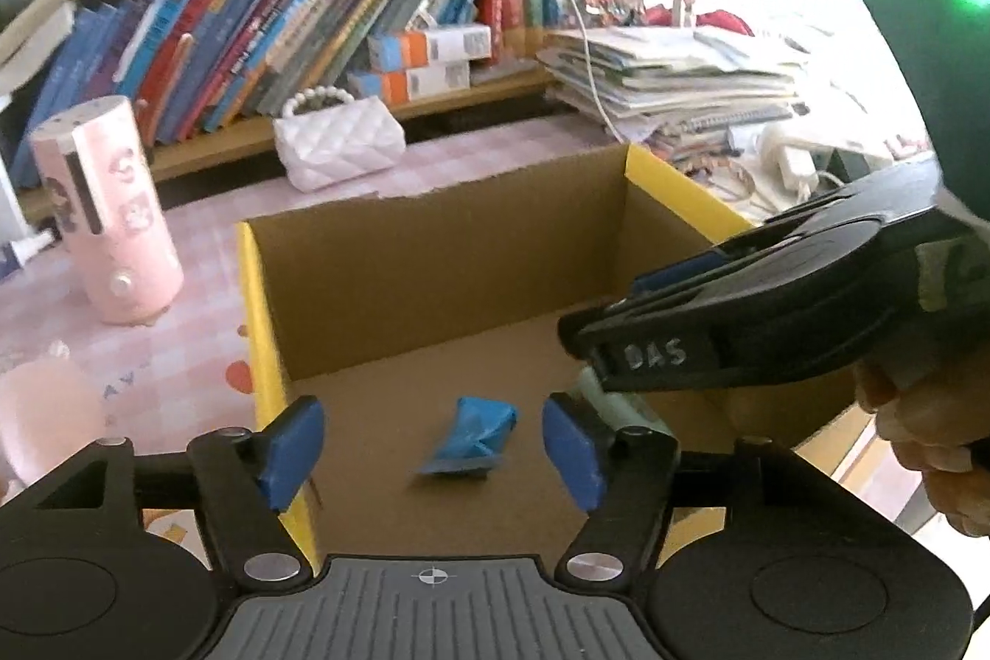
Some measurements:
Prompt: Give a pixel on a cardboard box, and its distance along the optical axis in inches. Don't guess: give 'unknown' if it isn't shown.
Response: (434, 273), 12.6 inches

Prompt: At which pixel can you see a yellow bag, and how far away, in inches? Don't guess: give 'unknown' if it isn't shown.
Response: unknown

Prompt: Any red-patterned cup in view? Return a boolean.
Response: false

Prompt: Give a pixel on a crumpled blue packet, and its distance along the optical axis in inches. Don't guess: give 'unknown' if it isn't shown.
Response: (471, 432), 10.5 inches

